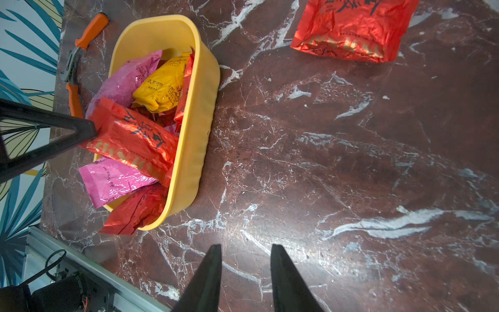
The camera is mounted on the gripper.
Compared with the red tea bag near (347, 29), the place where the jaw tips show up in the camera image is lower.
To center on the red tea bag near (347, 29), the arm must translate right.
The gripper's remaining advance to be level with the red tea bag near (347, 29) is 0.131 m.
